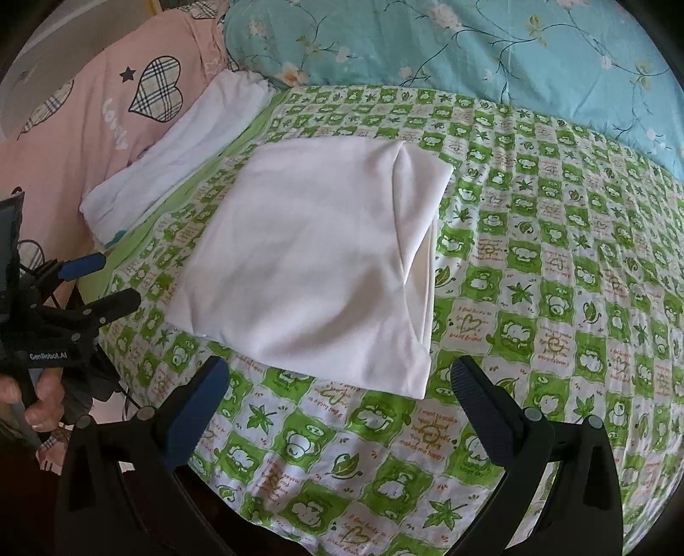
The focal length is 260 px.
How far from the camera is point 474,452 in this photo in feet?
0.445

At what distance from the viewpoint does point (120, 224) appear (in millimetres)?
416

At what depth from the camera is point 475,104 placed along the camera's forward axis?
360mm

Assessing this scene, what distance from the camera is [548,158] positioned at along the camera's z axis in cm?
27.8

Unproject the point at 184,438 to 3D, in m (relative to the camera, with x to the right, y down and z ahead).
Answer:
(-0.052, 0.052, 0.067)

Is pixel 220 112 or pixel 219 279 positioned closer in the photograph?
pixel 219 279

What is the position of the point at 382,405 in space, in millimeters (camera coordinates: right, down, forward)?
(34, 94, 186)

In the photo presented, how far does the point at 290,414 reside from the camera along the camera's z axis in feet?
0.632

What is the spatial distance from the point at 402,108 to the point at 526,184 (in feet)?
0.938

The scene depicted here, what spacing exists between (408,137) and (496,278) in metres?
0.286

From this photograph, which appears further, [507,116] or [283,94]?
[283,94]

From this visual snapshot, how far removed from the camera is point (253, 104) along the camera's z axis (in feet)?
1.817

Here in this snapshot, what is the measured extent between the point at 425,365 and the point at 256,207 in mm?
223

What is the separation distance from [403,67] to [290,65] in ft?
0.972

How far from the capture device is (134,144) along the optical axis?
0.453m

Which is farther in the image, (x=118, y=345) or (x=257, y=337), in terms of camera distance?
(x=118, y=345)

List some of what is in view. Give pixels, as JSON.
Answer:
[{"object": "blue floral duvet", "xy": [470, 47]}]

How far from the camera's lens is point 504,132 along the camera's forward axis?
1.086 feet
